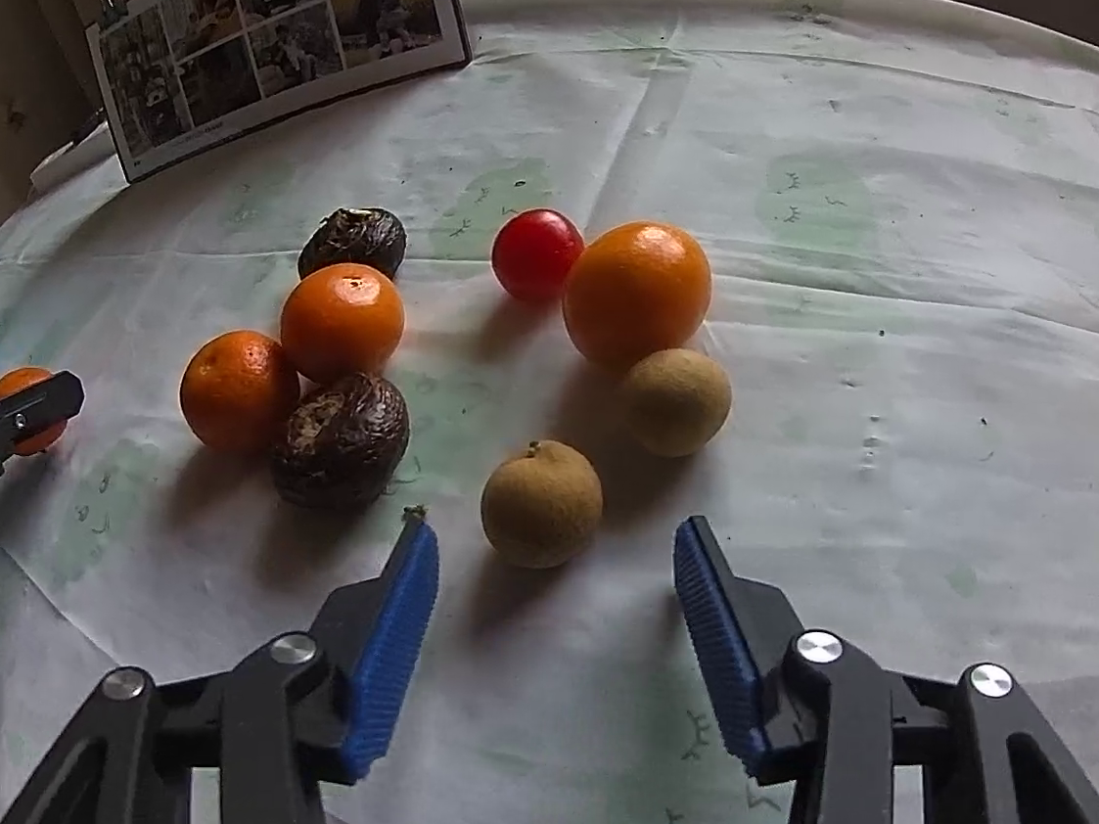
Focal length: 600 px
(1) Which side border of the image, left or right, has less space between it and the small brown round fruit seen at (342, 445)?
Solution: left
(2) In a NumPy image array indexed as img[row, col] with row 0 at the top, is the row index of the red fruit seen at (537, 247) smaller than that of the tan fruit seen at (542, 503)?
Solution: yes
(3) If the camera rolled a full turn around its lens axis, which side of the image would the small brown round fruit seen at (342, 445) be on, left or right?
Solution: left
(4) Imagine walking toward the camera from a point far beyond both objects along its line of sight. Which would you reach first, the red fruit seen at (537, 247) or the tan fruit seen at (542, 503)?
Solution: the red fruit
